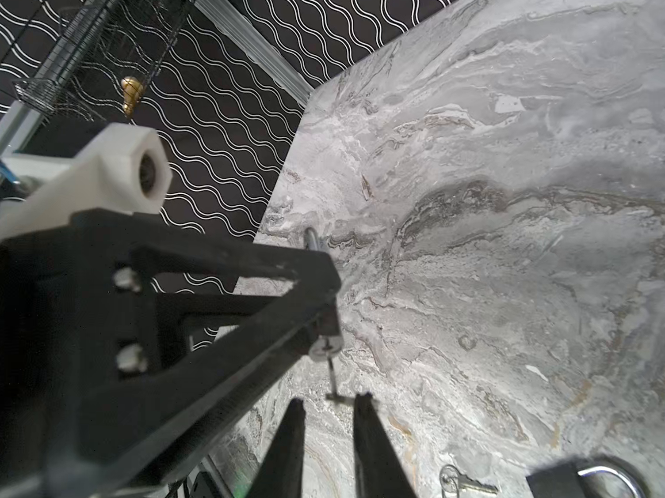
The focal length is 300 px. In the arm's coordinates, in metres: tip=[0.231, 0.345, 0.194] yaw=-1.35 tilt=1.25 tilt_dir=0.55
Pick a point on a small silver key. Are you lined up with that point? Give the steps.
Small silver key: pixel (454, 481)
Where the gripper would land if lowered vertically: (326, 414)
Gap right in the picture: about -0.049 m, ignoring height (the point only appears right of the landing spot because of the viewpoint)
Gap up in the picture: about -0.016 m
Picture right, in the arm's axes = (cos(yaw), sin(yaw)) = (cos(-1.35), sin(-1.35)) = (0.219, -0.976)
Picture up, in the arm's axes = (-sin(yaw), cos(yaw)) = (0.976, 0.219)
Move = gap right * picture right + gap up * picture up = -0.049 * (0.219, -0.976) + (-0.016) * (0.976, 0.219) = (-0.026, 0.044) m
Goal = tip + move = (0.231, 0.345) + (-0.026, 0.044) = (0.205, 0.389) m
Distance to move = sqrt((-0.026)^2 + 0.044^2) = 0.051 m
Lined up (within 0.02 m)? 0.051 >= 0.02, so no
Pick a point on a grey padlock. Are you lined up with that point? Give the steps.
Grey padlock: pixel (557, 490)
Where the gripper would land if lowered vertically: (326, 414)
Gap right in the picture: about 0.018 m
Gap up in the picture: about -0.020 m
Picture right, in the arm's axes = (cos(yaw), sin(yaw)) = (cos(-1.35), sin(-1.35)) = (0.219, -0.976)
Picture up, in the arm's axes = (-sin(yaw), cos(yaw)) = (0.976, 0.219)
Move = gap right * picture right + gap up * picture up = 0.018 * (0.219, -0.976) + (-0.020) * (0.976, 0.219) = (-0.016, -0.022) m
Goal = tip + move = (0.231, 0.345) + (-0.016, -0.022) = (0.215, 0.323) m
Distance to move = sqrt((-0.016)^2 + (-0.022)^2) = 0.027 m
Lined up (within 0.02 m)? 0.027 >= 0.02, so no
